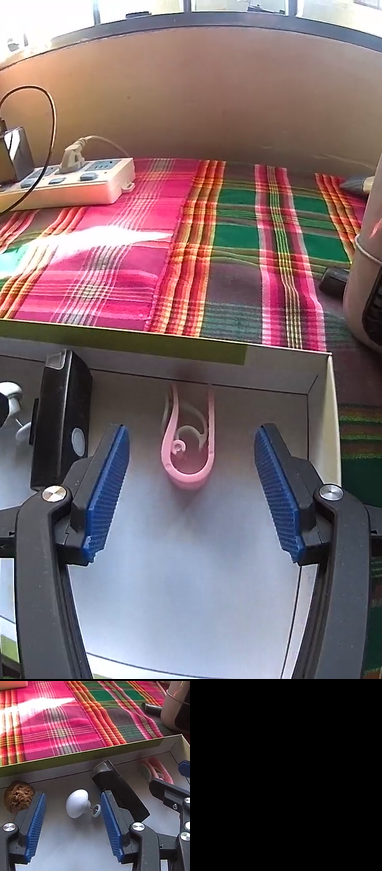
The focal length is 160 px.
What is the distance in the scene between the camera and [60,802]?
15.2 centimetres

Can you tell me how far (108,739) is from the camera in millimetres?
209

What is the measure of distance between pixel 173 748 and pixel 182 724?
0.182ft

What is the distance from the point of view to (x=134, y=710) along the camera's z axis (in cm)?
26.1

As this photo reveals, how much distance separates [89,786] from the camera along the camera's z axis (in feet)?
0.55

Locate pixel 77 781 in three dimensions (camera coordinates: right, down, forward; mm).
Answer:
(-17, 5, 167)

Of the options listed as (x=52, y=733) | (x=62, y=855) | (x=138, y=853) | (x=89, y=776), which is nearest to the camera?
(x=138, y=853)

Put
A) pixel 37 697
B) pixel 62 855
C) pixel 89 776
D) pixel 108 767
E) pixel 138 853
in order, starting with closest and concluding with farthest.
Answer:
1. pixel 138 853
2. pixel 62 855
3. pixel 108 767
4. pixel 89 776
5. pixel 37 697

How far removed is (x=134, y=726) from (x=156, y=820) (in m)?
0.14

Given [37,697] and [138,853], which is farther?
[37,697]

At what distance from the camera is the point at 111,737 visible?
0.21m

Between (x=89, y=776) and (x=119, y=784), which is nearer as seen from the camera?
(x=119, y=784)

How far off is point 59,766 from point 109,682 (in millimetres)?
248

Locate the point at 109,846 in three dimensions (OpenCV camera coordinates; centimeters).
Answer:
(1.5, 6.5, 14.1)

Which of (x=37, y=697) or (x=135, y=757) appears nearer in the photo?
(x=135, y=757)

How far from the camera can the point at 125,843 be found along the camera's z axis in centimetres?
7.8

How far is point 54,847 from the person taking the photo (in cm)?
13.0

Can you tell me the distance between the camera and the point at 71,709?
226 mm

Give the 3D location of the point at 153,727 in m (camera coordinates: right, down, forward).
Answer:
(0.096, -0.075, 0.246)

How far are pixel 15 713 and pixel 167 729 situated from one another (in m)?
0.24

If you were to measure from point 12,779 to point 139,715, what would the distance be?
0.21 meters

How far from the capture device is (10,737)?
17.6 centimetres

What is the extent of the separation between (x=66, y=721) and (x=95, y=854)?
165 mm
